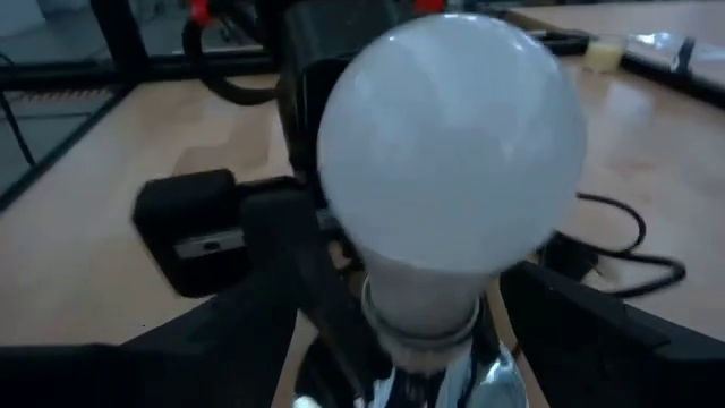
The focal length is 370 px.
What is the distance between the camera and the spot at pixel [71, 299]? 0.222 metres
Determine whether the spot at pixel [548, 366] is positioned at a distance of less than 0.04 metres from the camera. nope
